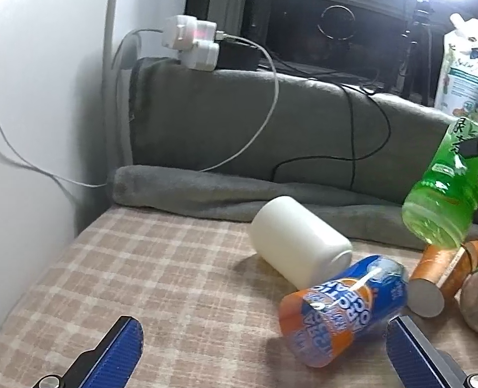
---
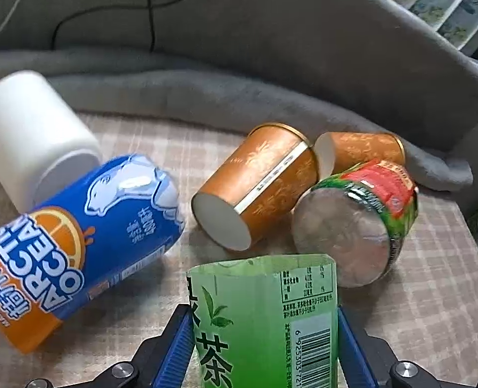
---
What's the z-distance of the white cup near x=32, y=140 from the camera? about 5.8 inches
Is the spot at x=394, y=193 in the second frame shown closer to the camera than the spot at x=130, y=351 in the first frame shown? no
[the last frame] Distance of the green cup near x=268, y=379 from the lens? about 3.3 inches
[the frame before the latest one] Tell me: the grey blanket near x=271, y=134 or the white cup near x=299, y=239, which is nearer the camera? the white cup
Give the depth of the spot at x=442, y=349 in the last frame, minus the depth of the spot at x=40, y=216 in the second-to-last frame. -4.7 inches
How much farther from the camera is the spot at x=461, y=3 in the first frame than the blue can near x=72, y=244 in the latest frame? 9.6 inches
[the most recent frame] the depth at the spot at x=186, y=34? about 10.7 inches
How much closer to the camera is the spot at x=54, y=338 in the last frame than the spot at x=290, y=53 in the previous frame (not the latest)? 37.0 inches
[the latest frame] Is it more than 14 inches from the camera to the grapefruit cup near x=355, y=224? no
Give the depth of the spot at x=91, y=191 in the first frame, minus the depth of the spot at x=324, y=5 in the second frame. 7.5 inches
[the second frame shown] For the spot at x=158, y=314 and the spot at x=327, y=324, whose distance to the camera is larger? the spot at x=158, y=314
